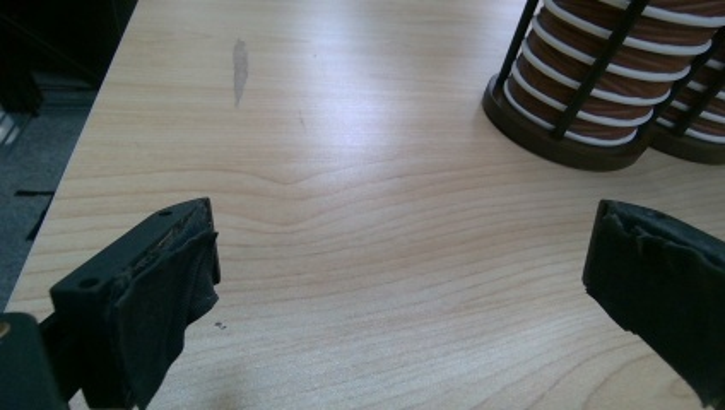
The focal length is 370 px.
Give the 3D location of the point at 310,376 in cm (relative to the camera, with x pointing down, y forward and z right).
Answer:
(5.4, 11.7, -1.7)

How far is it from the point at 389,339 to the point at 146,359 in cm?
8.4

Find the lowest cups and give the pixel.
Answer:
(616, 77)

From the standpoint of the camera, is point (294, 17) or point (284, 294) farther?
point (294, 17)

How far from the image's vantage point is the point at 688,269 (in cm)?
6.6

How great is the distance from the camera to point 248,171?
0.18 meters

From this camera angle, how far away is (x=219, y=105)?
21.3 cm

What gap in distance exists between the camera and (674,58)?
0.18m

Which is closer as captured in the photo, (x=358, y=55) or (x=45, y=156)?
(x=358, y=55)

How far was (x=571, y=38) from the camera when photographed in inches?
7.66

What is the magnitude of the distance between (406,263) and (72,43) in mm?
1482

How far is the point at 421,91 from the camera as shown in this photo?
0.857ft

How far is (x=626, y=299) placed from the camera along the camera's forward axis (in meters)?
0.08

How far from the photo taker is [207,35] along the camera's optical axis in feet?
0.89

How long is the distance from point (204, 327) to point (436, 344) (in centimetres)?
8.0

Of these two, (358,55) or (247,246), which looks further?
(358,55)

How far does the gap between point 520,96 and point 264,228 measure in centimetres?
17.6

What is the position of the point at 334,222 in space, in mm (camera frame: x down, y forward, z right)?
(8, 164, -12)
